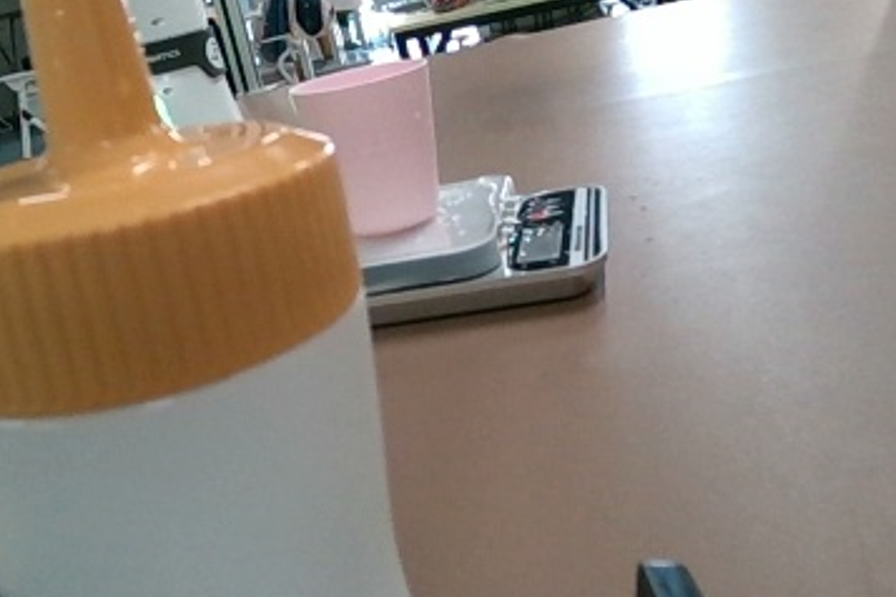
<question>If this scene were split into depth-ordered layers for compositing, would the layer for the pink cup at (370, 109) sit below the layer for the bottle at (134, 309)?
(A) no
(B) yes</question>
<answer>B</answer>
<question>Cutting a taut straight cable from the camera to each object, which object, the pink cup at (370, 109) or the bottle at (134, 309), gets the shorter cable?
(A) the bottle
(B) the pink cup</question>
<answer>A</answer>
